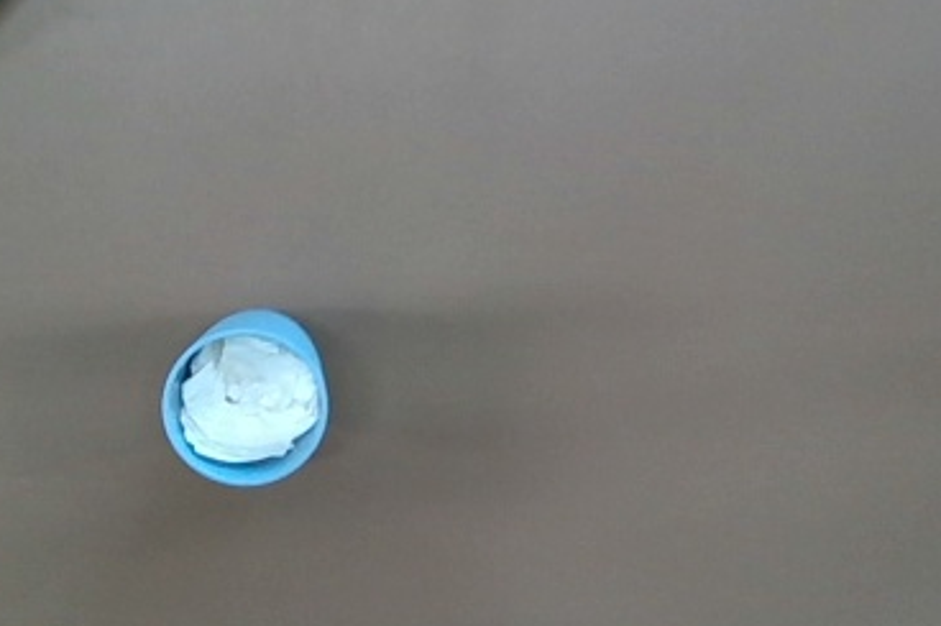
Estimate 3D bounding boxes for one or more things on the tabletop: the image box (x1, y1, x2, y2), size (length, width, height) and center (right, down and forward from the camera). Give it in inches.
1. blue cup: [161, 309, 330, 488]; [3.1, 3.1, 3.8]; [-4.6, 1.5, 20.7] in

